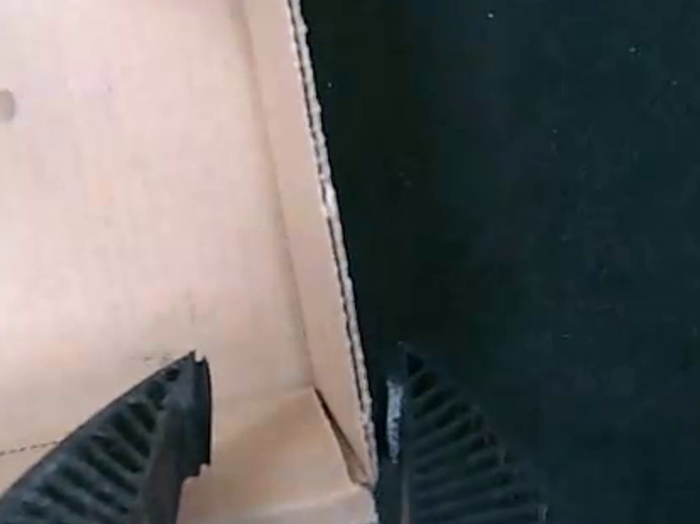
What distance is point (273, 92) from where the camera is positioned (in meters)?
0.150

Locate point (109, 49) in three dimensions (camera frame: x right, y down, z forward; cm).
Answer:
(-5.0, -4.4, 15.7)

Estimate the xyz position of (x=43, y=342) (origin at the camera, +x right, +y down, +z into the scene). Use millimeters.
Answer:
(-66, 17, 159)

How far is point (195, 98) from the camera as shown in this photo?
16.0 cm

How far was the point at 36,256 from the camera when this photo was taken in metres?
0.158

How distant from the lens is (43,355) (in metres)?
0.160

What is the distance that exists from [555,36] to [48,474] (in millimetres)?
126

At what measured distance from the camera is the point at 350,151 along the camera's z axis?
0.160 metres

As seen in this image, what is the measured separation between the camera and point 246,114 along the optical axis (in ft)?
0.532

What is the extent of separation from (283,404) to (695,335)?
0.089m

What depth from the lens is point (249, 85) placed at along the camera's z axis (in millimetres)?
162

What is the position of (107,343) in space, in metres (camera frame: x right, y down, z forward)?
(-0.052, 0.018, 0.161)

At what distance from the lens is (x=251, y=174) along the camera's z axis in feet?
0.535

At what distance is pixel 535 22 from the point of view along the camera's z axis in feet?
0.526

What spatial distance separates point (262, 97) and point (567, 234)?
7.0 centimetres

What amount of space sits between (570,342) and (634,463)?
0.102 ft

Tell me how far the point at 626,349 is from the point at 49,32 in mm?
139

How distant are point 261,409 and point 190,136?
6.0 cm
